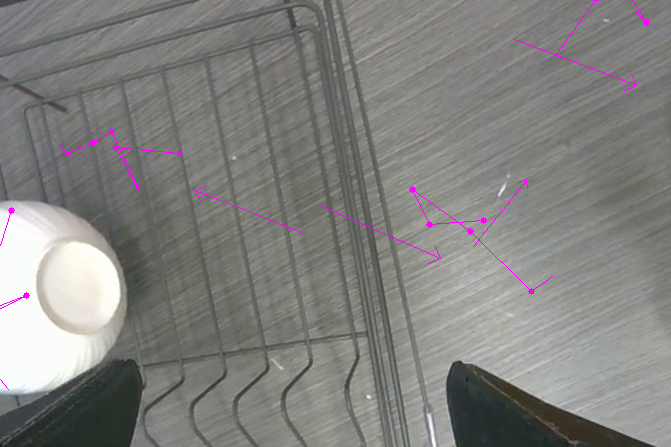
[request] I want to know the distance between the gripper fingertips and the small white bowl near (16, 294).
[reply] About 19.2 cm.
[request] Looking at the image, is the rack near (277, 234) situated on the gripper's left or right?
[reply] Left.
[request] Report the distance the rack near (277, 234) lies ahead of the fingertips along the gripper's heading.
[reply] About 18.9 cm.
